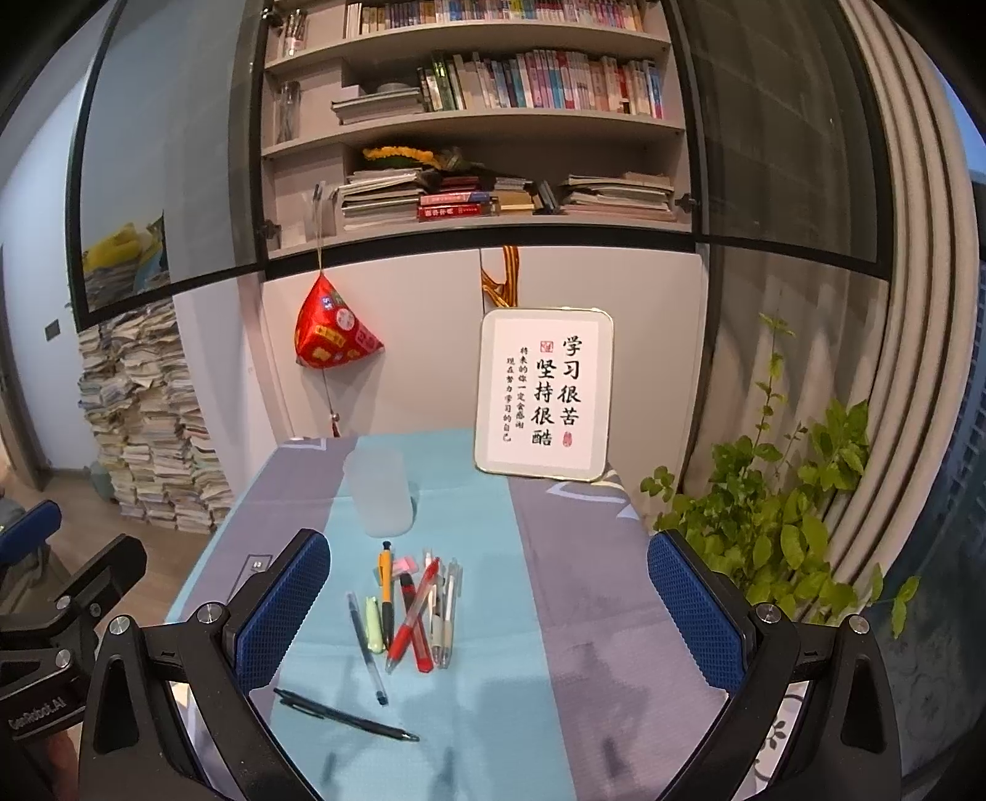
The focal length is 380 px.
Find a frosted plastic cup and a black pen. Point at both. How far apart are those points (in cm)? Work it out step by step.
Frosted plastic cup: pixel (374, 474), depth ≈ 39.9 cm
Black pen: pixel (289, 699), depth ≈ 23.1 cm
Gap across the image ≈ 19.3 cm
Depth gap = 39.9 - 23.1 = 16.8 cm
Total distance = √(gap across the image² + depth gap²) = √(19.3² + 16.8²) = 25.6 cm
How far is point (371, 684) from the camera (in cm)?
26.2
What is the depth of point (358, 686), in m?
0.259
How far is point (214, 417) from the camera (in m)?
0.807
